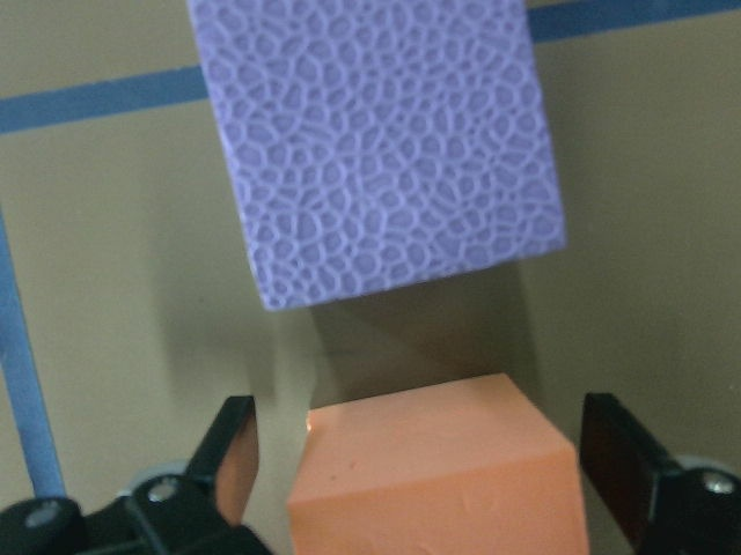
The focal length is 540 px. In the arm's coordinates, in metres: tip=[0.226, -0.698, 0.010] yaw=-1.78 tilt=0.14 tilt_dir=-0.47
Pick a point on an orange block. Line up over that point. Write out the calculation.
Orange block: pixel (454, 467)
Going straight down, the gripper lands at: (418, 406)
Gap right in the picture ≈ 0.003 m
Gap up in the picture ≈ 0.004 m
Picture right, in the arm's axes = (cos(yaw), sin(yaw)) = (cos(-1.78), sin(-1.78)) = (-0.208, -0.978)
Picture up, in the arm's axes = (-sin(yaw), cos(yaw)) = (0.978, -0.208)
Move = gap right × picture right + gap up × picture up = 0.003 × (-0.208, -0.978) + 0.004 × (0.978, -0.208) = (0.003, -0.004) m
New position = tip + move = (0.226, -0.698) + (0.003, -0.004) = (0.229, -0.702) m
Length of the move = √(0.003² + (-0.004)²) = 0.005 m
Lined up already (within 0.02 m)? 0.005 < 0.02, so yes
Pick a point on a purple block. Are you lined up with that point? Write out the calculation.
Purple block: pixel (382, 121)
Going straight down, the gripper lands at: (418, 406)
Gap right in the picture ≈ -0.011 m
Gap up in the picture ≈ 0.070 m
Picture right, in the arm's axes = (cos(yaw), sin(yaw)) = (cos(-1.78), sin(-1.78)) = (-0.208, -0.978)
Picture up, in the arm's axes = (-sin(yaw), cos(yaw)) = (0.978, -0.208)
Move = gap right × picture right + gap up × picture up = -0.011 × (-0.208, -0.978) + 0.070 × (0.978, -0.208) = (0.071, -0.004) m
New position = tip + move = (0.226, -0.698) + (0.071, -0.004) = (0.297, -0.702) m
Length of the move = √(0.071² + (-0.004)²) = 0.071 m
Lined up (within 0.02 m)? 0.071 ≥ 0.02, so no
